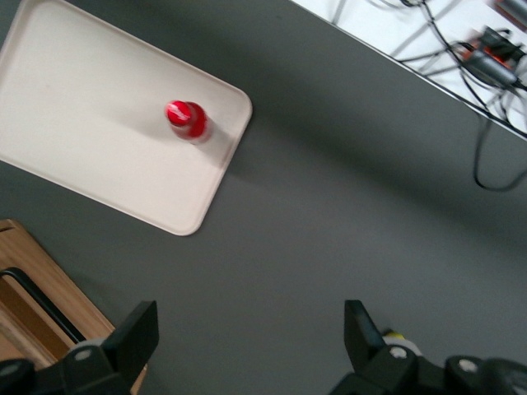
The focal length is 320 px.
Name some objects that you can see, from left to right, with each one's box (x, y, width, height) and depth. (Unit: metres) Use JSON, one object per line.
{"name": "white tray", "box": [0, 0, 252, 235], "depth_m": 0.506}
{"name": "red bottle", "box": [166, 100, 46, 44], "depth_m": 0.414}

